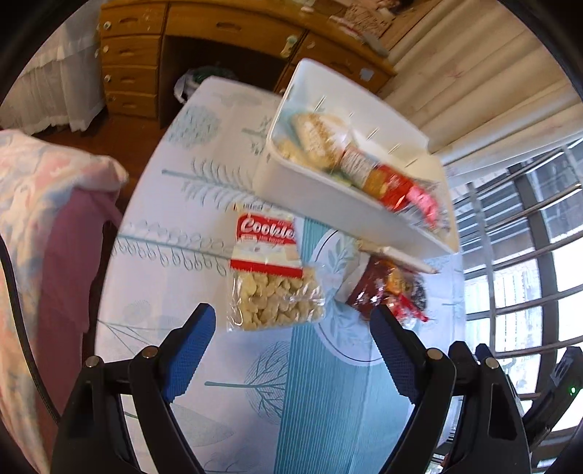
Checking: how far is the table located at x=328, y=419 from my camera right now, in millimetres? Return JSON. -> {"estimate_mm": 212}
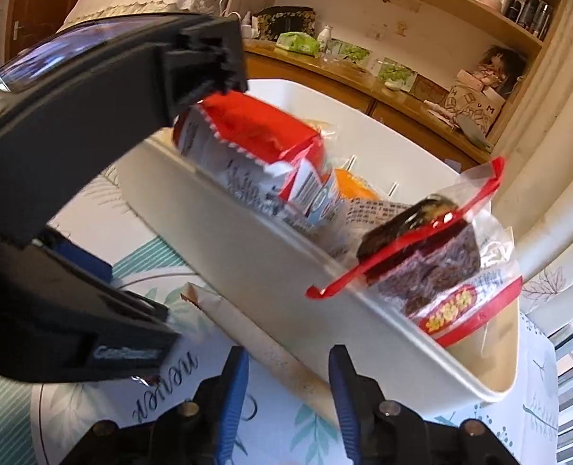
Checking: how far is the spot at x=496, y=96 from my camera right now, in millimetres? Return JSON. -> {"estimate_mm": 773}
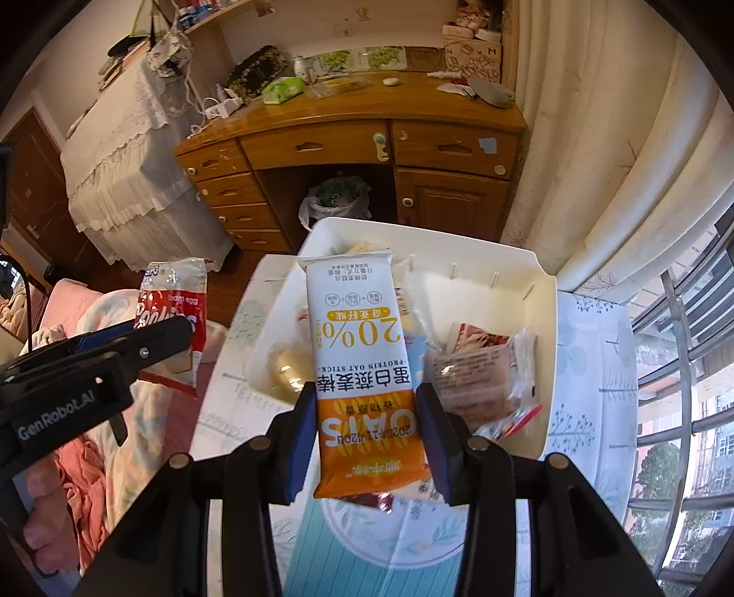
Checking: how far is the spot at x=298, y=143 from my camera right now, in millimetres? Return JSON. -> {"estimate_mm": 699}
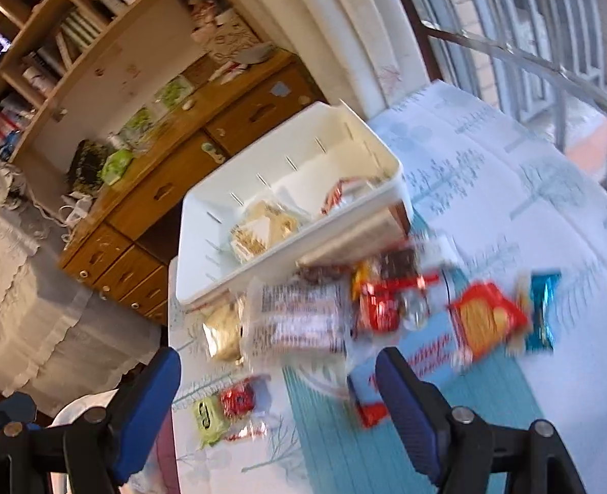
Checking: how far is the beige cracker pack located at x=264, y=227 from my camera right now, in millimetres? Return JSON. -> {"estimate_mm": 449}
